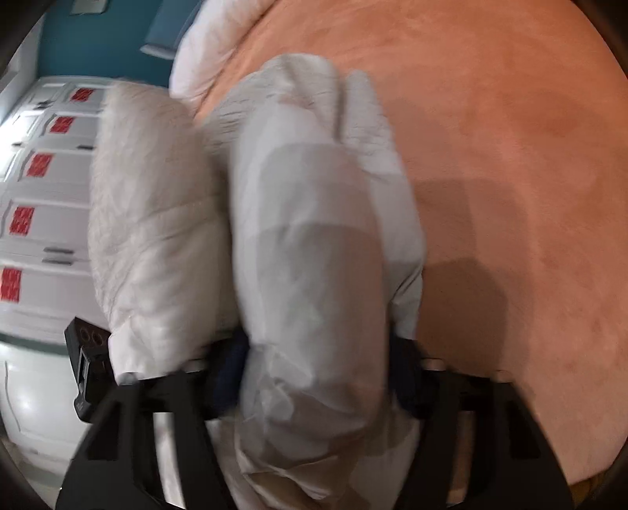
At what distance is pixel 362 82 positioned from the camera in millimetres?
141

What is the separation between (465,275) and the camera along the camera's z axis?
94 mm

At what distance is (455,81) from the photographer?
96 millimetres

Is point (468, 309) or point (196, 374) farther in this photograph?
point (468, 309)

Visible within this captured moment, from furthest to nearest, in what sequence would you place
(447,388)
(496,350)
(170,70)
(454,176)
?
(170,70), (454,176), (496,350), (447,388)

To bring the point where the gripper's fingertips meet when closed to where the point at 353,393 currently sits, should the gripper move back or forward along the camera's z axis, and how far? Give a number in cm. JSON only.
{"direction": "back", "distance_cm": 6.4}

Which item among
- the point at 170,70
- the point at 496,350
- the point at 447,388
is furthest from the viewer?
the point at 170,70

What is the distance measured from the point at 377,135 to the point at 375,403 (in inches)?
5.37

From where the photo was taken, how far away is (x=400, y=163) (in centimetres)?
12.1

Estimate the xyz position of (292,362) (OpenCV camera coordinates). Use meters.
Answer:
(-0.006, 0.031, 0.066)

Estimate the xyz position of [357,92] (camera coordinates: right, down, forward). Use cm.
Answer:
(3.2, -11.4, 13.8)

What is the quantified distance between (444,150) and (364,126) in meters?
0.051

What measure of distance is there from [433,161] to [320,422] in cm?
12.7

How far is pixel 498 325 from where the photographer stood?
79mm

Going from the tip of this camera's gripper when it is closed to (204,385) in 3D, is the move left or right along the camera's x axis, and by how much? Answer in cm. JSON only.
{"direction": "left", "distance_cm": 3.6}

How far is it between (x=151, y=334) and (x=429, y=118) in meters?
0.173

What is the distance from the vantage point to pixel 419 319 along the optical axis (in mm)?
107

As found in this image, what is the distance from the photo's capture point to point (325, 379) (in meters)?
0.063

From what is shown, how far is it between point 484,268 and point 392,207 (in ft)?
0.176

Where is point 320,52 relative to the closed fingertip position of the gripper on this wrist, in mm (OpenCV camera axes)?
(9, -261, 66)

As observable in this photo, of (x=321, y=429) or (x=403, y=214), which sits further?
(x=403, y=214)

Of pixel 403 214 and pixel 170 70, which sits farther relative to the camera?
pixel 170 70

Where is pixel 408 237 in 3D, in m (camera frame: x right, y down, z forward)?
(0.046, -0.009, 0.108)

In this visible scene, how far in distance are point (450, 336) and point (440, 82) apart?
0.474 feet

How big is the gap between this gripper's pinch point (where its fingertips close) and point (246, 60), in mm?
620

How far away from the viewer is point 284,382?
64 millimetres

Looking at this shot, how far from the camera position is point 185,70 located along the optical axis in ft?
2.230
